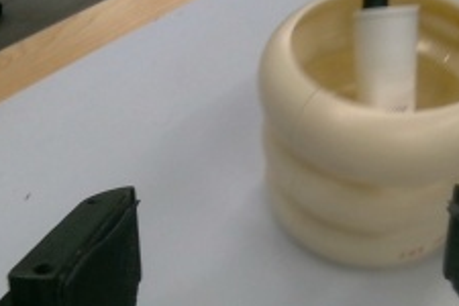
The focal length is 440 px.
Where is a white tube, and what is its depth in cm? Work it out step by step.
Location: (386, 25)
Opposite edges: (355, 59), (415, 59)
Span in pixels = 415 - 355 = 60 px
Physical span ≈ 2.4 cm
Distance = focal length · physical span / span in pixels = 440 · 2.4 / 60 = 17.6 cm
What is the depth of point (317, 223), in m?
0.200
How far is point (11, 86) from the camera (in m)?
0.360
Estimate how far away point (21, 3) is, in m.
1.585
